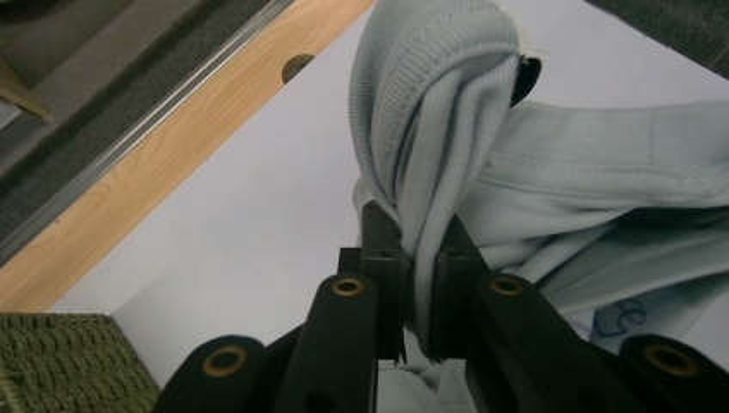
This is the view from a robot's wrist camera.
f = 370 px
Is it the case that the spot at <110, 109> lies farther from the camera than the spot at <133, 350>? Return JSON. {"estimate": true}
Depth reading at the spot at <385, 78> in mm? Return JSON. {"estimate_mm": 83}
The spot at <260, 277> is it farther from camera than the spot at <373, 305>? Return JSON. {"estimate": true}
